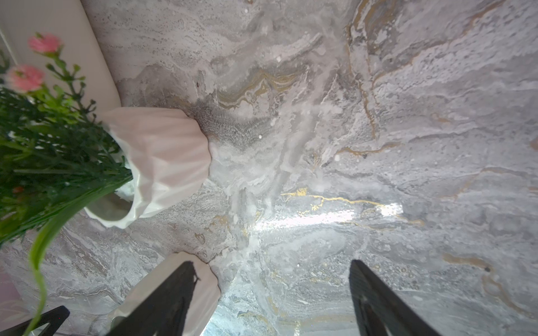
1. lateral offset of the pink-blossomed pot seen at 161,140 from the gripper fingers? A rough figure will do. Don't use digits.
left: nine centimetres
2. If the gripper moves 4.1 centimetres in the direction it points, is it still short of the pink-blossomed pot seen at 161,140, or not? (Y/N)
Y
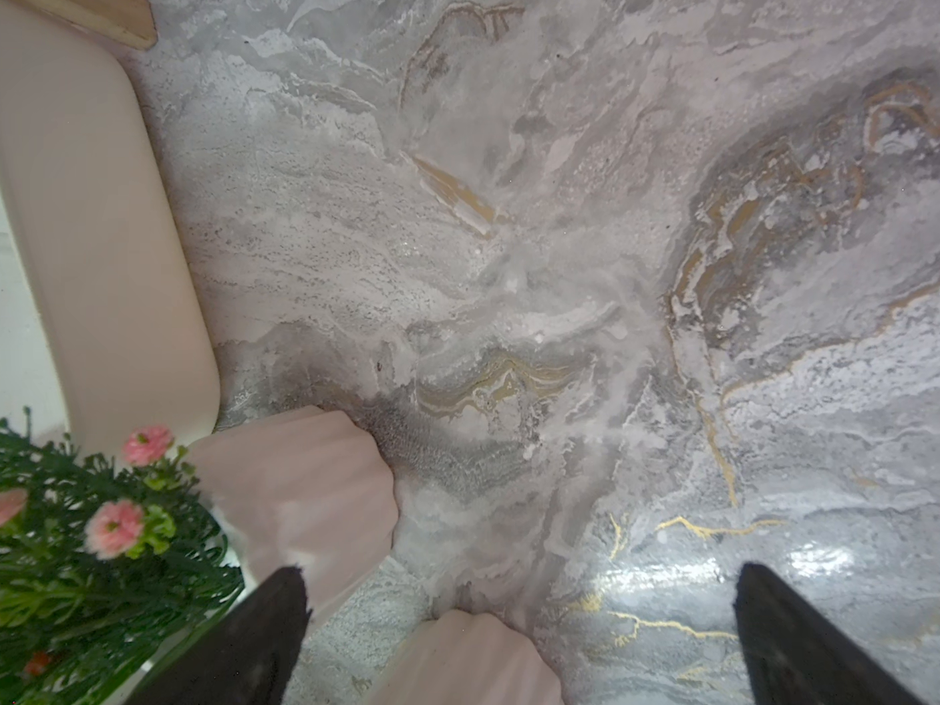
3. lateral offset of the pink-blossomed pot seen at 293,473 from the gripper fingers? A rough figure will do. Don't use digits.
left: nine centimetres
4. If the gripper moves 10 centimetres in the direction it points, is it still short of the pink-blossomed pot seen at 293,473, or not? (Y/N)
N
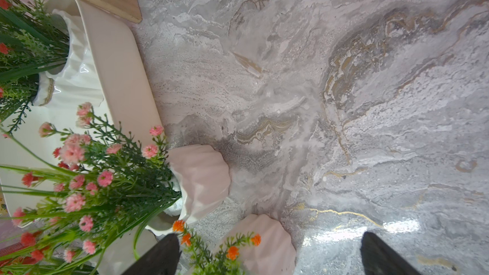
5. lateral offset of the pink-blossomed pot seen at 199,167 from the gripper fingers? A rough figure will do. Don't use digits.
left: eight centimetres
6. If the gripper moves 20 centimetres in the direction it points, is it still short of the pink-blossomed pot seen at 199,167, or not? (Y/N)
N
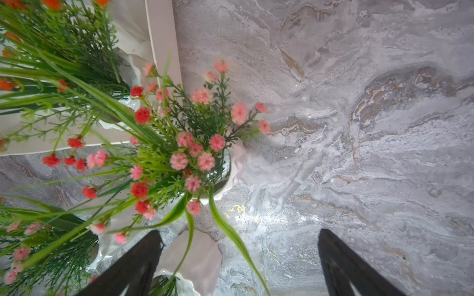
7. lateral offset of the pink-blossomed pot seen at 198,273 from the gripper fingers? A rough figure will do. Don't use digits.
left: five centimetres
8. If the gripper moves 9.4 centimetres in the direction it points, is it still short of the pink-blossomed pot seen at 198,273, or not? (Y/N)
N
